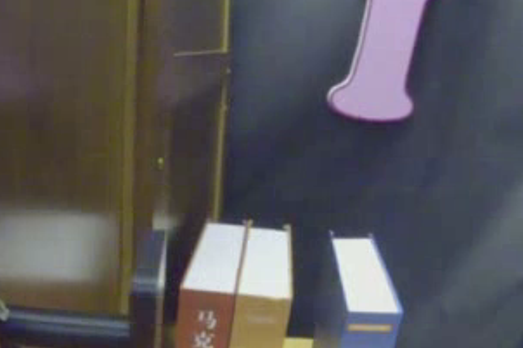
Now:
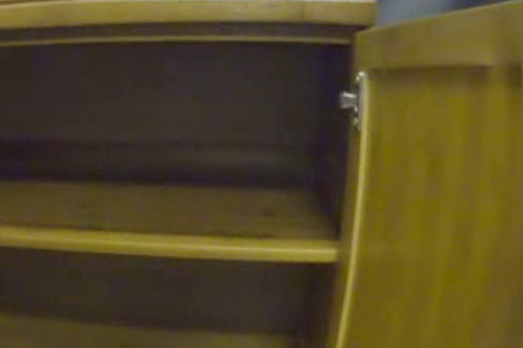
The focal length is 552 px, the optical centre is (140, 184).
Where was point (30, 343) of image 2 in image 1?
out of view
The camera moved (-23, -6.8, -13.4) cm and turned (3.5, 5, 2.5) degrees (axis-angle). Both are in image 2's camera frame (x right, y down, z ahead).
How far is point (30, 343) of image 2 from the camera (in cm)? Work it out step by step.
Same point in image 1: out of view, so can't triangulate
Depth ≈ 81.7 cm
